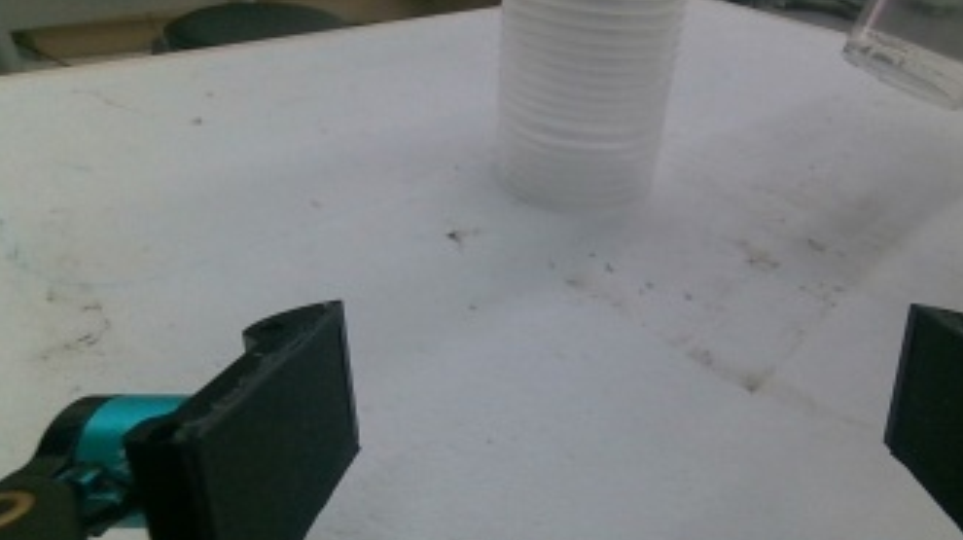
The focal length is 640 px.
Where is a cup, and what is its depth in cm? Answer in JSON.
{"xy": [590, 27], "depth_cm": 21.8}
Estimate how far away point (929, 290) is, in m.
0.245
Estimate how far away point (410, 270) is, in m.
0.218
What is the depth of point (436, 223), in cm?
24.5
